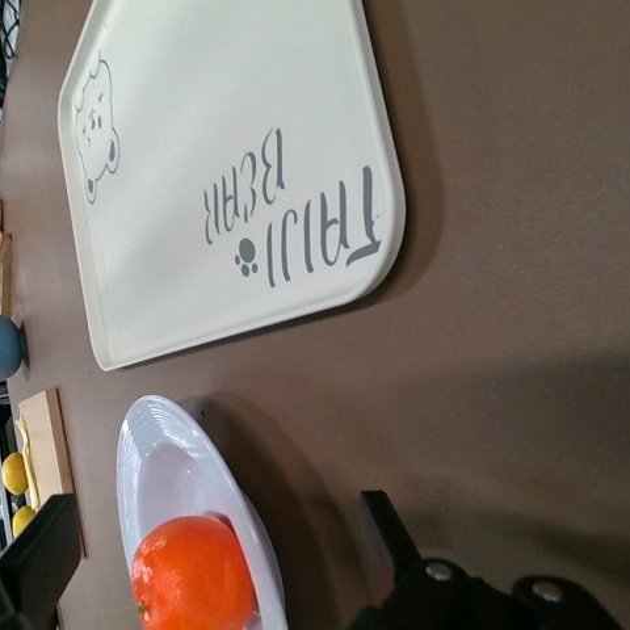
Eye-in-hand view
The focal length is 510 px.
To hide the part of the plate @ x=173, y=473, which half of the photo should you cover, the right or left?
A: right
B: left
B
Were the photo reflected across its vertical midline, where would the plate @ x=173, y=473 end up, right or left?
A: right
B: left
A
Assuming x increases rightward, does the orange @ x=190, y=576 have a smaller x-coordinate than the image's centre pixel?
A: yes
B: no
A
